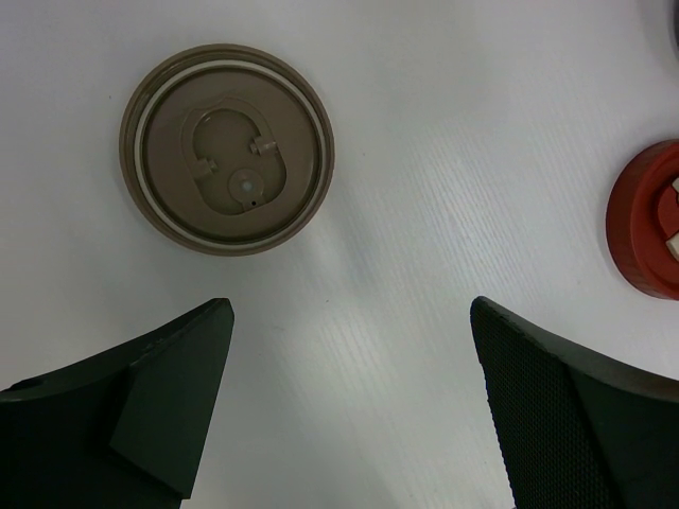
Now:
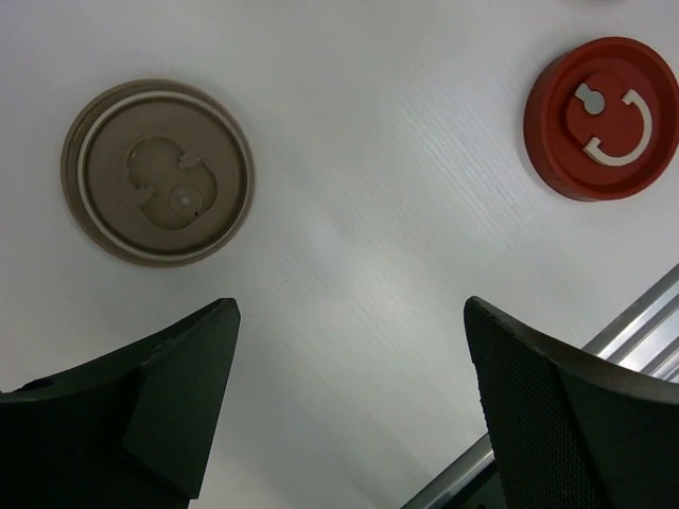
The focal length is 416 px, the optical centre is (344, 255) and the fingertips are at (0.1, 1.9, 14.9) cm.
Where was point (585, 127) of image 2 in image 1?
[673, 221]
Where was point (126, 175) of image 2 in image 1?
[191, 141]
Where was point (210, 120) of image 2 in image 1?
[299, 109]
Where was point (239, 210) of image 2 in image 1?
[301, 211]
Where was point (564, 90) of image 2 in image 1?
[662, 177]
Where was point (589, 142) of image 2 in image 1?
[674, 236]
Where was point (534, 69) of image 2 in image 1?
[633, 147]
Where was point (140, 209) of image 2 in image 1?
[195, 182]
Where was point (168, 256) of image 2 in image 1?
[211, 241]
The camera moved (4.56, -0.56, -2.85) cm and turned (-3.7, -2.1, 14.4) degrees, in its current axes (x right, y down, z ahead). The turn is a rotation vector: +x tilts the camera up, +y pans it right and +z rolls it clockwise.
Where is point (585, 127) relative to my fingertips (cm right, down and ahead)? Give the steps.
Same point in image 1: (673, 221)
Lens distortion: small
Without the rotation = (673, 221) rotated by (3.7, 2.1, -14.4) degrees = (680, 106)
Disparity in x = 680 - 585 = 95 px
Pixels from centre = 680 - 344 = 336 px
Depth = (focal length * move right - pixels from centre * move ahead) / disparity = (416 * 4.56 - 336 * (-2.85)) / 95 = (1896.96 - (-957.6)) / 95 = 2854.56 / 95 = 30.0 cm
Right of the camera ≈ 17.5 cm
Down from the camera ≈ -9.3 cm
From the fingertips = (right, down, depth) - fingertips = (17.5, -9.3, 30.0) - (0.1, 1.9, 14.9) = (17.4, -11.2, 15.1) cm
Would closing now pinch that exact spot? no
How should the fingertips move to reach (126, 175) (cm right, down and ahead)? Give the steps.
Same point in image 1: (191, 141)
Lens distortion: small
Without the rotation = (191, 141) rotated by (3.7, 2.1, -14.4) degrees = (179, 154)
Disparity in x = 179 - 126 = 53 px
Pixels from centre = 179 - 344 = -165 px
Depth = (focal length * move right - pixels from centre * move ahead) / disparity = (416 * 4.56 - (-165) * (-2.85)) / 53 = (1896.96 - 470.25) / 53 = 1426.71 / 53 = 26.9 cm
Right of the camera ≈ -14.2 cm
Down from the camera ≈ -5.2 cm
From the fingertips = (right, down, depth) - fingertips = (-14.2, -5.2, 26.9) - (0.1, 1.9, 14.9) = (-14.3, -7.1, 12.0) cm
Would closing now pinch that exact spot? no
